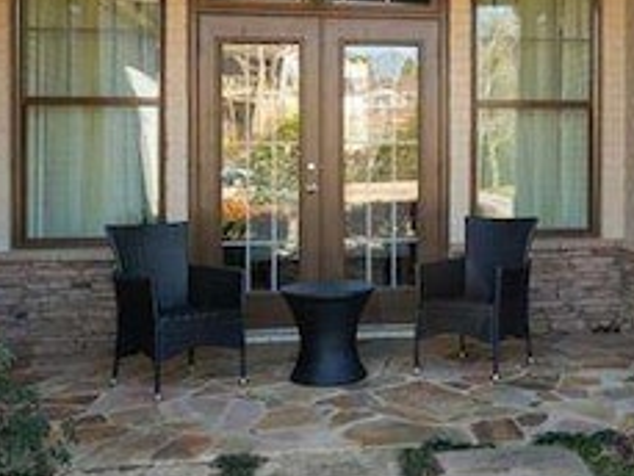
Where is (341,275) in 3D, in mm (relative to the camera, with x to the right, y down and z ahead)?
(200, 262, 6553)

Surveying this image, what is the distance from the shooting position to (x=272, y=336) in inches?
254

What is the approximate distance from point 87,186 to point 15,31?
1.11 meters

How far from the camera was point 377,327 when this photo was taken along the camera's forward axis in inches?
254

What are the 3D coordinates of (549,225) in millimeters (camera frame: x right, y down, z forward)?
(1718, -92, 6570)

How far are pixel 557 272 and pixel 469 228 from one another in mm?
962

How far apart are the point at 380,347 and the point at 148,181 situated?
1992mm

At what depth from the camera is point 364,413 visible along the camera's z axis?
4.56 meters

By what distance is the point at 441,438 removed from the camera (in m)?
4.12

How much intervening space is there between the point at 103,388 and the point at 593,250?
341 centimetres

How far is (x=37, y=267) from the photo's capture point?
6.39 m

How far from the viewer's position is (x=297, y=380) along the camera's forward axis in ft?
17.0

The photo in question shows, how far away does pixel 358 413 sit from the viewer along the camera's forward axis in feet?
15.0

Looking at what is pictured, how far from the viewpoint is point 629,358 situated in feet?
18.0

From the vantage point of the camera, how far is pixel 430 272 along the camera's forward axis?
18.3 feet

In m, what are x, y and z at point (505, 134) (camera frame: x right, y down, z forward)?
(1.38, -0.76, 6.53)

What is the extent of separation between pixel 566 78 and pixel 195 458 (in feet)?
13.2
